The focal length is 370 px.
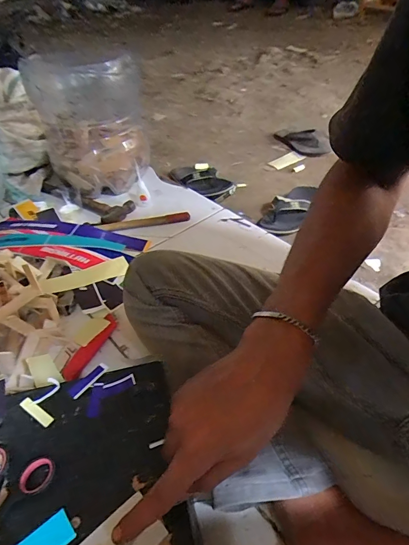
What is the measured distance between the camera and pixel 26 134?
828 millimetres

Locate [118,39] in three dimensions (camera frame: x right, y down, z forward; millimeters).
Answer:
(-463, -1252, 2063)

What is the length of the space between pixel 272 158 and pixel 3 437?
1.233 meters

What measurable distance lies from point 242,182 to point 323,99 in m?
0.755

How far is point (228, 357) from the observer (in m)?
0.303

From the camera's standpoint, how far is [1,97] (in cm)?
95.1

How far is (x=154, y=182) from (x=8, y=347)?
21.66 inches

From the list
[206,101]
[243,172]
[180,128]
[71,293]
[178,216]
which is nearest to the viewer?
[71,293]

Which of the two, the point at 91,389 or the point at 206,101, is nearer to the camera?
the point at 91,389

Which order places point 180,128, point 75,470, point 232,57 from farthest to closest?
point 232,57 > point 180,128 > point 75,470

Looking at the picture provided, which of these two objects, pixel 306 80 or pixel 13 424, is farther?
pixel 306 80

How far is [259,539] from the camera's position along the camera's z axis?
0.392 metres

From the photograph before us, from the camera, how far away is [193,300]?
0.494 m

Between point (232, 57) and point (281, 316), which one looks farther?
point (232, 57)

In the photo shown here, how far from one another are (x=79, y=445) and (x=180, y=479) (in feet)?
0.432

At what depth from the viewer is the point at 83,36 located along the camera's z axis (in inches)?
76.09

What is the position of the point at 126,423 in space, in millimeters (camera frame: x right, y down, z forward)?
(-76, 148, 359)

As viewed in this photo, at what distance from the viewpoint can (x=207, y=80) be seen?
76.47 inches

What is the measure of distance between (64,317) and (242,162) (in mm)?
946

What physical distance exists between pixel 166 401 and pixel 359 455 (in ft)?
0.793

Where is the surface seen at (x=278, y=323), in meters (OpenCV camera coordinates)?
(0.059, 0.041, 0.294)

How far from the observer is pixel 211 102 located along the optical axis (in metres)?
1.774

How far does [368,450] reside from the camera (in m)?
0.426
